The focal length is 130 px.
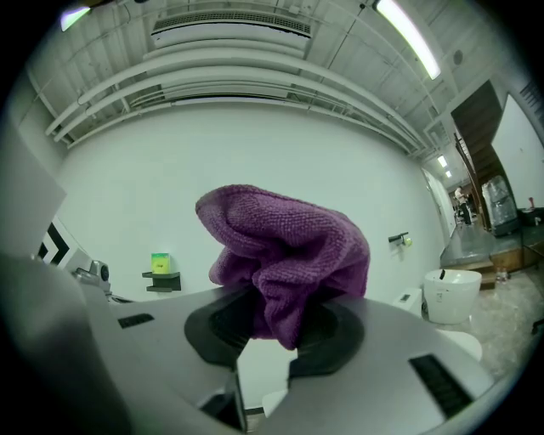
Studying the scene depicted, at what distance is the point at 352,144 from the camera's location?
125.2cm

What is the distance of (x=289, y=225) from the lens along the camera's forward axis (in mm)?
70

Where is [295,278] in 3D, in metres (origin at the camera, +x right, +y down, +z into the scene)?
(0.012, 0.036, 0.070)

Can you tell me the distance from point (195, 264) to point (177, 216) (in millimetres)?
292

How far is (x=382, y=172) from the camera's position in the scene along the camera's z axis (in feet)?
4.11

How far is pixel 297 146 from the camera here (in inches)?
39.26

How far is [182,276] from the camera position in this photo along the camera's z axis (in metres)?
0.54

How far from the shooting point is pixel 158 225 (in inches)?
22.86

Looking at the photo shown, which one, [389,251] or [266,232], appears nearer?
[266,232]

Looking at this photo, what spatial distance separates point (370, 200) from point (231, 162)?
120.9 cm

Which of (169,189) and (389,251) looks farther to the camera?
(389,251)

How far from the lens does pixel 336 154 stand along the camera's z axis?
1096 millimetres

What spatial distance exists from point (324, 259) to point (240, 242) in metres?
0.05

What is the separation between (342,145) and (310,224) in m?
1.51

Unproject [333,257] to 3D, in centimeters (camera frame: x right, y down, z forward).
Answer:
(3.3, 2.3, 6.8)

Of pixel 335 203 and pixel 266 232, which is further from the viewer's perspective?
pixel 335 203

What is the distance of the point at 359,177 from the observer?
3.552ft

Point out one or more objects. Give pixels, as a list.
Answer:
- purple cloth [285,247]
